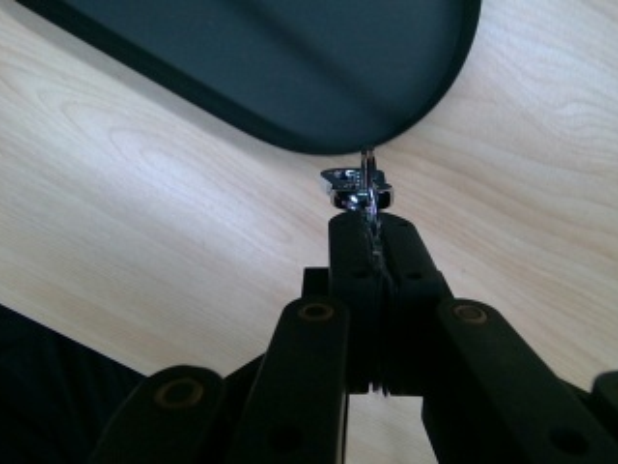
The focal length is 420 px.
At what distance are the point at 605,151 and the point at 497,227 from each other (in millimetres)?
76

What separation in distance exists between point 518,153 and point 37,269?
30.7 centimetres

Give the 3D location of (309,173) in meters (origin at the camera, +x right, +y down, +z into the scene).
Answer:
(0.001, -0.035, 0.252)

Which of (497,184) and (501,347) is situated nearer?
(501,347)

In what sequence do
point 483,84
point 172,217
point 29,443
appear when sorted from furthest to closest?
point 29,443 > point 172,217 > point 483,84

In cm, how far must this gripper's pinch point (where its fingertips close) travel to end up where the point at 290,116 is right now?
15.2

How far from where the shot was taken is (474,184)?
0.248 metres

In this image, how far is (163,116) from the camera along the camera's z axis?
0.249m

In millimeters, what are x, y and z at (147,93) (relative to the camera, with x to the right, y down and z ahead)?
(-92, -79, 246)

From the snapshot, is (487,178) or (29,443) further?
(29,443)

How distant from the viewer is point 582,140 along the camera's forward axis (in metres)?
0.237

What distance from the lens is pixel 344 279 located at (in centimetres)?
8.2

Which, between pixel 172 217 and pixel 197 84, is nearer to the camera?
pixel 197 84

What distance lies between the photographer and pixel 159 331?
283 millimetres

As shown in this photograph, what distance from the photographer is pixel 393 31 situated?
227mm

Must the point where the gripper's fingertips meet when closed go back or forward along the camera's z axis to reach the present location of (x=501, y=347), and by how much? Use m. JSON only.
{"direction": "back", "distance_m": 0.049}

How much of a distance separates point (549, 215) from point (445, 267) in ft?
0.233

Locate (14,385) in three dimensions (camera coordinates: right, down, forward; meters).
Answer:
(-0.243, 0.127, 0.359)

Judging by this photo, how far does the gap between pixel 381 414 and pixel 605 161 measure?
8.57 inches

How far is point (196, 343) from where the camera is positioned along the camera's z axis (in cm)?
28.4

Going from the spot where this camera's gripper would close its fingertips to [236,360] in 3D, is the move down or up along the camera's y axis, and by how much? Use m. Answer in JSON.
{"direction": "down", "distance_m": 0.080}

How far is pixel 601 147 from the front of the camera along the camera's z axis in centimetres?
23.8

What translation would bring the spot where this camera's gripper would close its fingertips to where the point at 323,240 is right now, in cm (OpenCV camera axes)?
(-0.6, -0.1, 15.0)

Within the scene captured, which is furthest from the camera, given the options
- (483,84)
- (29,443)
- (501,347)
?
(29,443)

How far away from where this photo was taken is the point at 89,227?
0.268m

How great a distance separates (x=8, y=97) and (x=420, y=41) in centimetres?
23.7

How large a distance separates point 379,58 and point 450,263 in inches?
5.13
